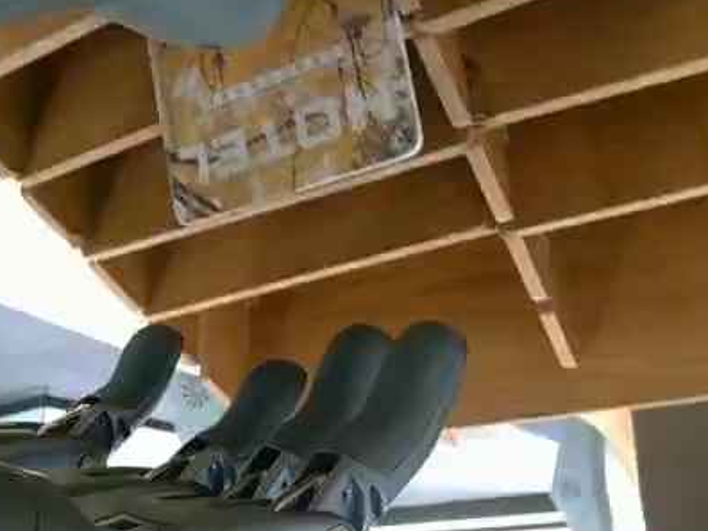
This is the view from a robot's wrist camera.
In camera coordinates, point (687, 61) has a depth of 5.5 inches.
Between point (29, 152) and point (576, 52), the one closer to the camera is point (576, 52).
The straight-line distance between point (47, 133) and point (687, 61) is 5.3 inches.
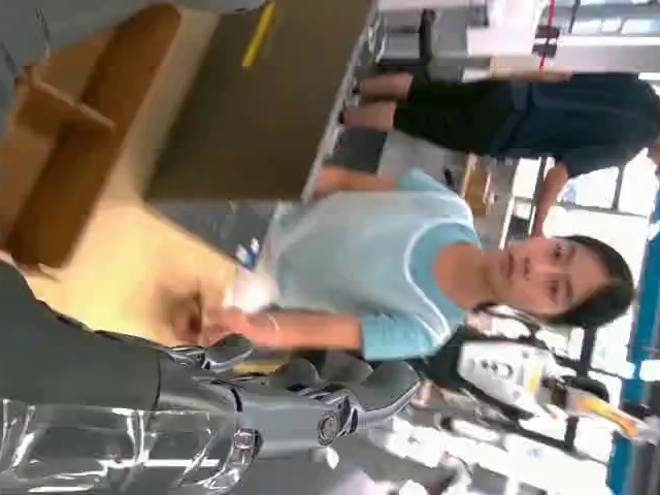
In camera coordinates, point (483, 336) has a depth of 82.1 inches.
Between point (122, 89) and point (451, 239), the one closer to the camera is point (122, 89).
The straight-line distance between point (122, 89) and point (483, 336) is 80.8 inches.
